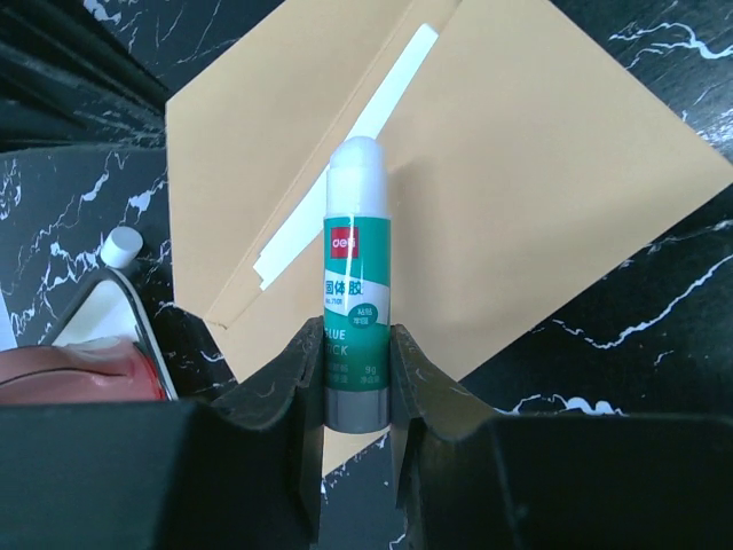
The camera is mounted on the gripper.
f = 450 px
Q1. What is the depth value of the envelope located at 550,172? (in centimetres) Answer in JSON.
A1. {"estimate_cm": 13.5}

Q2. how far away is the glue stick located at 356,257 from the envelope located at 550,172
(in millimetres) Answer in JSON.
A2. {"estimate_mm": 66}

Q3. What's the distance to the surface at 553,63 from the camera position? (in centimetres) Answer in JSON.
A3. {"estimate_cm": 13.0}

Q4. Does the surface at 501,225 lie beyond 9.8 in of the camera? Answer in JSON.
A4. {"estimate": false}

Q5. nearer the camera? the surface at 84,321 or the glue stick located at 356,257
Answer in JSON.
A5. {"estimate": "glue stick located at 356,257"}

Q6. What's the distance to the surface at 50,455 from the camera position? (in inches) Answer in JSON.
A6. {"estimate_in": 1.3}

